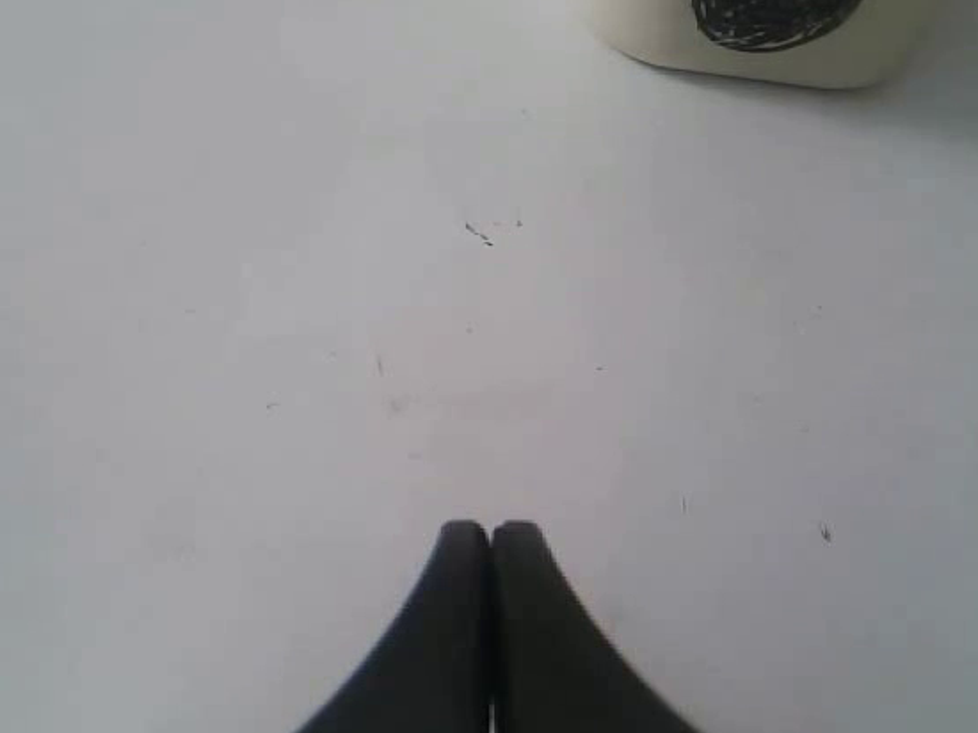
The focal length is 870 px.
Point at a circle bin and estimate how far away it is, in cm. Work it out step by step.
Position in the image: (767, 18)
Endpoints: (593, 26), (923, 26)
Apparent span = 923 − 593 = 330 px
Actual span ≈ 13.8 cm
Distance from the camera = focal length × actual span ÷ apparent span = 870 × 13.8 ÷ 330 = 36.4 cm
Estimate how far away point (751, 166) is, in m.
0.361
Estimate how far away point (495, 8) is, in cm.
40.9
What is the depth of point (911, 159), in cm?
37.9
